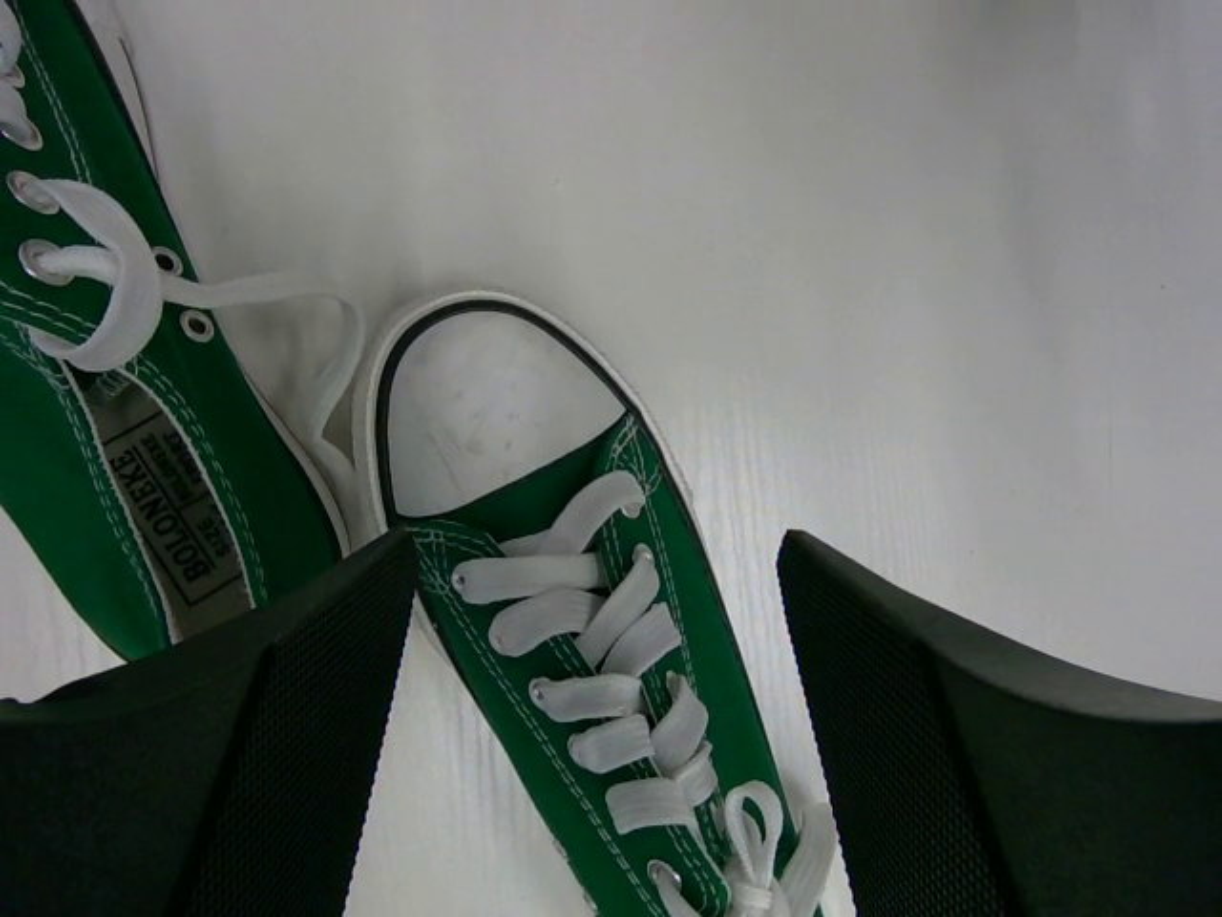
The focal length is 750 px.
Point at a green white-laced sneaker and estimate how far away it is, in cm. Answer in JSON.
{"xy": [569, 597], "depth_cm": 19.1}
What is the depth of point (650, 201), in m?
0.255
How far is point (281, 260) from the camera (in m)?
0.225
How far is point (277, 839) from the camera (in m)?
0.088
